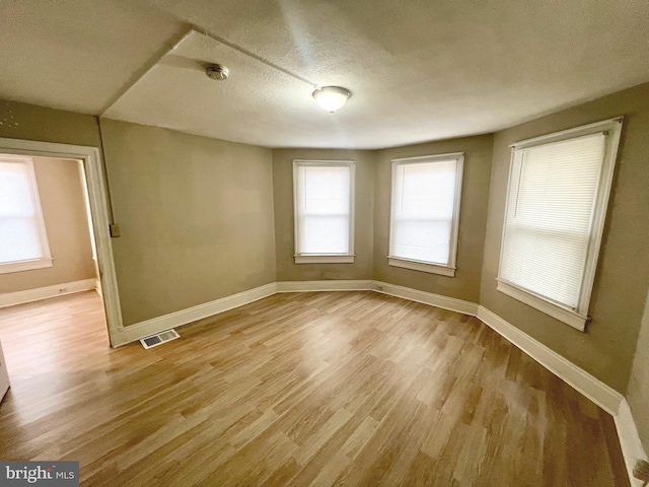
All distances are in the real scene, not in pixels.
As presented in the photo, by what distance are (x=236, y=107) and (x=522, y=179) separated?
3023mm

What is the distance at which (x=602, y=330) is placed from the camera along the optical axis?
198 cm

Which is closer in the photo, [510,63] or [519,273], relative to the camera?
[510,63]

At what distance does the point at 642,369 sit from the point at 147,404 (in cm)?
358

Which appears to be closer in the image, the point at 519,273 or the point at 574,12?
the point at 574,12

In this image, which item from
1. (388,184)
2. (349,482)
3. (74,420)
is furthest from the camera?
(388,184)

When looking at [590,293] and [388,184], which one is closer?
[590,293]

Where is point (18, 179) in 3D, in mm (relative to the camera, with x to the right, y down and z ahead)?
(-4700, -990, 3787)

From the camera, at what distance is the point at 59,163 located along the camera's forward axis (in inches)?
162

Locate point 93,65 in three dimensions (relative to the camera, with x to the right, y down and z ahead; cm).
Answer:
(-142, -110, 152)

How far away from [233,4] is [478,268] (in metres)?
3.65

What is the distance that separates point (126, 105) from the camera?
216cm

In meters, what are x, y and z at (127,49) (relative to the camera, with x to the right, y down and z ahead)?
(-1.09, -1.07, 1.36)

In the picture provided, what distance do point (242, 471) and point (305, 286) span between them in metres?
3.01

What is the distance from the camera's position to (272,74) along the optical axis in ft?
5.35

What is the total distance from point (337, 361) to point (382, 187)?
9.22 ft

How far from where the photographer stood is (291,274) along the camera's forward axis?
4367mm

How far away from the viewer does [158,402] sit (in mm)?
1977

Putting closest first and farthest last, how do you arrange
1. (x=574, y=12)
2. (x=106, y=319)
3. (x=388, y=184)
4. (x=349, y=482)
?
(x=574, y=12)
(x=349, y=482)
(x=106, y=319)
(x=388, y=184)

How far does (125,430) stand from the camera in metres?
1.72

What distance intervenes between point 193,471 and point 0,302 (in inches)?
185

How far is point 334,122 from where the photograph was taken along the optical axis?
2.64 m

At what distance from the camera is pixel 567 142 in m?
2.24
